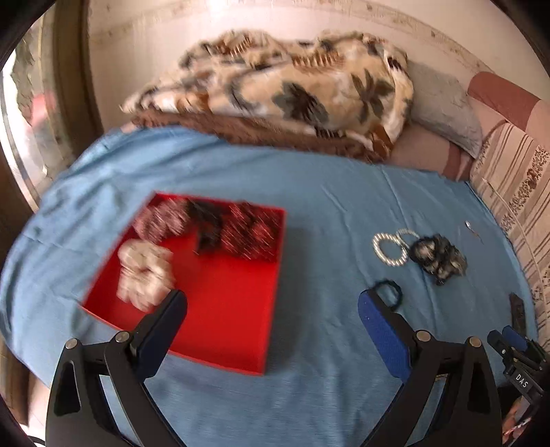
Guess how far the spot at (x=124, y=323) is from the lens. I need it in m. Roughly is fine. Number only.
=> 0.20
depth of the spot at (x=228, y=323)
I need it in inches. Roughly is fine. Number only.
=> 9
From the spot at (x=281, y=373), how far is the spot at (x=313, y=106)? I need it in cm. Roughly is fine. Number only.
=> 53
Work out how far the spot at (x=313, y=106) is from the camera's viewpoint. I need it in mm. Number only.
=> 443
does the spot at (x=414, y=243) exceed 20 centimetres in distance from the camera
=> yes
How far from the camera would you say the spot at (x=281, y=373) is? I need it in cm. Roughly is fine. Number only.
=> 19
